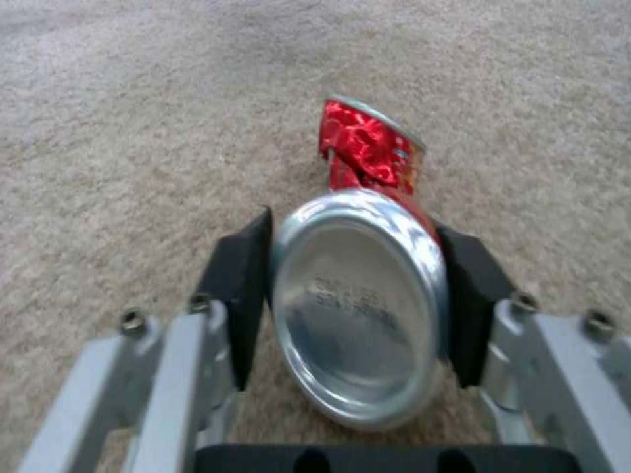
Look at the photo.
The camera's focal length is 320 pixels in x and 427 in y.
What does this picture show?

A robotic gripper holds a crumpled red and silver can above a beige, carpet-like surface.

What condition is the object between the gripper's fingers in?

Crumpled and dented

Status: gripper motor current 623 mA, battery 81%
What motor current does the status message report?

623 mA

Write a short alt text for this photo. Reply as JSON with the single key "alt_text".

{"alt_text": "A crushed red can with a silver base held between two black gripper fingers over a beige carpet"}

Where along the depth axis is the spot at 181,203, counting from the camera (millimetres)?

180 mm

